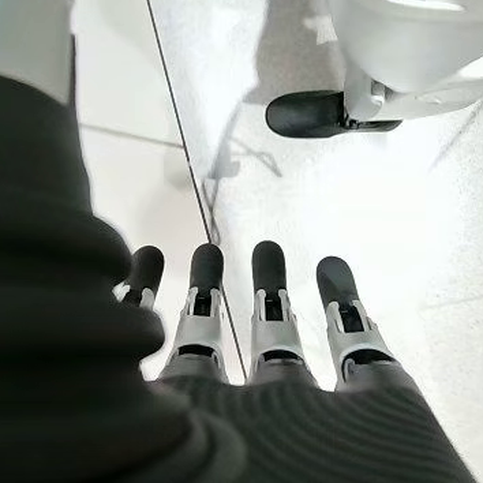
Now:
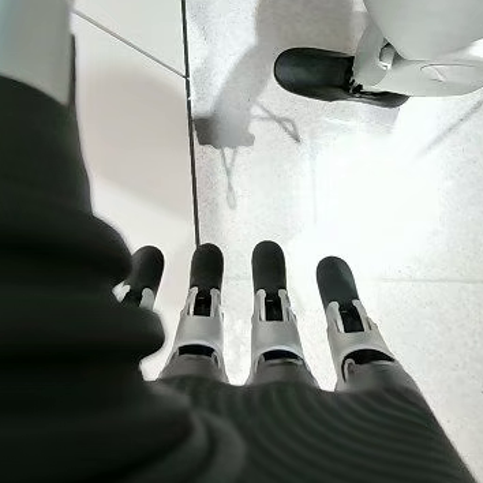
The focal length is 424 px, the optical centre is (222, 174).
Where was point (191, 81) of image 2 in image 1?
[188, 147]
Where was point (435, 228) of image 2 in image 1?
[463, 243]
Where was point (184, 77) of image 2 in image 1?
[181, 145]
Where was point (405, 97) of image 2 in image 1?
[400, 121]
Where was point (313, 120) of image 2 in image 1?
[312, 156]
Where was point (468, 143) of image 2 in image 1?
[473, 153]
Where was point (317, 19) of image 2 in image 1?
[297, 64]
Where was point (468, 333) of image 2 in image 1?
out of view
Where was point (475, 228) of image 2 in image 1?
out of view
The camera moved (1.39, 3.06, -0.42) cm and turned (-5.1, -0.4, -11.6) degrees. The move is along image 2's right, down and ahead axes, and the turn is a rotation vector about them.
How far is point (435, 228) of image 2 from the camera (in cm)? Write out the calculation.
Same point in image 1: (463, 243)
Lens distortion: too large to triangulate
Depth ≈ 59.6 cm
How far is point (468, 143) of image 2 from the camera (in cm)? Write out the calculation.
Same point in image 1: (473, 153)
Lens distortion: too large to triangulate
Depth ≈ 58.2 cm
